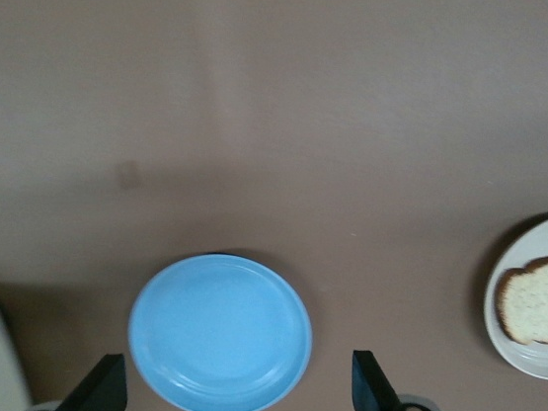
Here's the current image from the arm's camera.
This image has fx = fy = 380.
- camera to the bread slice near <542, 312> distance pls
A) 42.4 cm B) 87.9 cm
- A
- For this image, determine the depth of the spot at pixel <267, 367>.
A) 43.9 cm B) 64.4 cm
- A
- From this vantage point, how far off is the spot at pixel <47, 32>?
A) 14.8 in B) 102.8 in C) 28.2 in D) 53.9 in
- A
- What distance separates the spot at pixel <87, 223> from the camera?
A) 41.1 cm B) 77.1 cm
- A
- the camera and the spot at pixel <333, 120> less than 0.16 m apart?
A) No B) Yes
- A
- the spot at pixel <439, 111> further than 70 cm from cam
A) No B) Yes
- A
